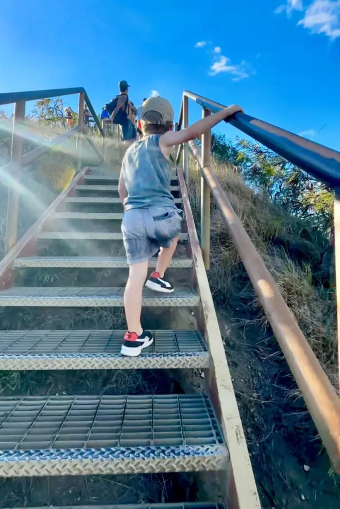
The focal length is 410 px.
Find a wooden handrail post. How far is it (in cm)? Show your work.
Location: (205, 196)
Opposite edges: (205, 109), (205, 268)
Apparent span = 268 - 109 = 159 px
Physical span ~ 92.1 cm
Depth = focal length * physical span / apparent span = 410 * 92.1 / 159 = 237.5 cm
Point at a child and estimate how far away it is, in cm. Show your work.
Location: (151, 209)
Opposite edges: (129, 356), (168, 101)
Apparent span = sqrt((168 - 129)**2 + (356 - 101)**2) = 258 px
Physical span ~ 116.5 cm
Depth = focal length * physical span / apparent span = 410 * 116.5 / 258 = 185.1 cm
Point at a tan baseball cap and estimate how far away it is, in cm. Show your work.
Location: (157, 111)
Opposite edges: (142, 107), (173, 114)
Apparent span = sqrt((173 - 142)**2 + (114 - 107)**2) = 32 px
Physical span ~ 14.6 cm
Depth = focal length * physical span / apparent span = 410 * 14.6 / 32 = 187.1 cm
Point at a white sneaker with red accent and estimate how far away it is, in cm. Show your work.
Location: (136, 343)
Opposite edges: (120, 352), (152, 334)
Apparent span = sqrt((152 - 120)**2 + (352 - 334)**2) = 37 px
Physical span ~ 14.9 cm
Depth = focal length * physical span / apparent span = 410 * 14.9 / 37 = 165.1 cm
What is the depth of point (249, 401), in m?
1.90
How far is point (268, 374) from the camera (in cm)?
204.0
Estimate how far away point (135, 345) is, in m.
1.69
